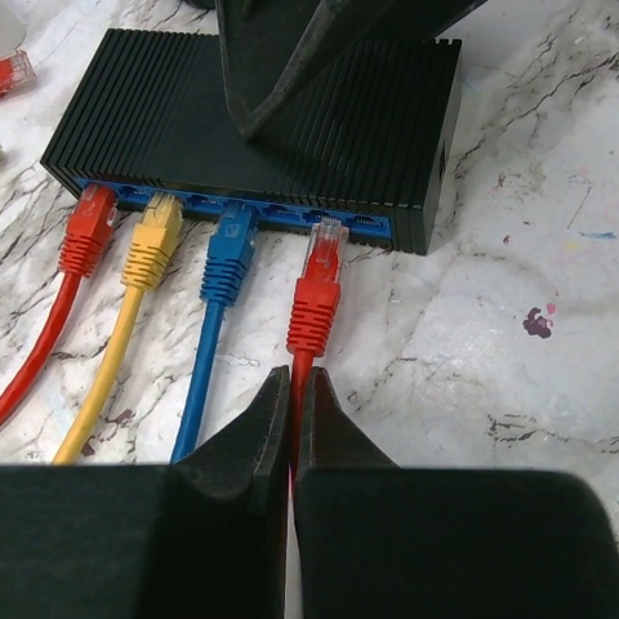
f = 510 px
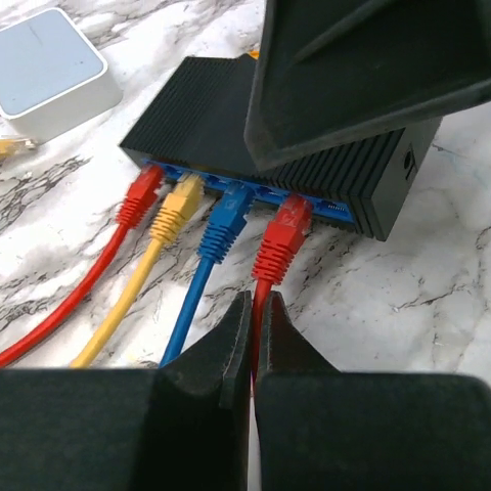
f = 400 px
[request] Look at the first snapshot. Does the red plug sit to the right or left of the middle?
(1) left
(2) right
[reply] 1
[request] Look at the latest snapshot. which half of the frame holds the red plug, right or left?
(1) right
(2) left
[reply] 2
